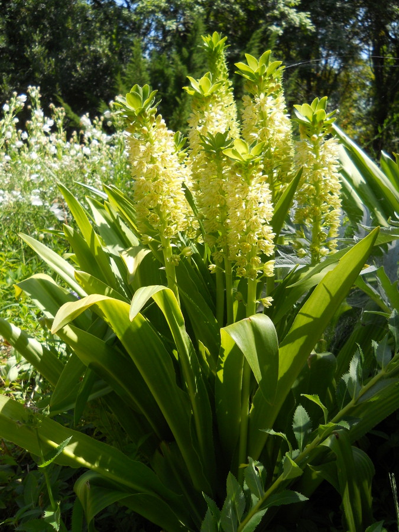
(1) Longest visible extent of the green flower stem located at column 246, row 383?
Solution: 0.36 meters
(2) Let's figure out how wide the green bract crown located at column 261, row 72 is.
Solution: 0.08 meters
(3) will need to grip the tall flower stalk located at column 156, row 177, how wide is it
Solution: 0.09 meters
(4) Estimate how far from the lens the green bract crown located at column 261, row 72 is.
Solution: 1.34 meters
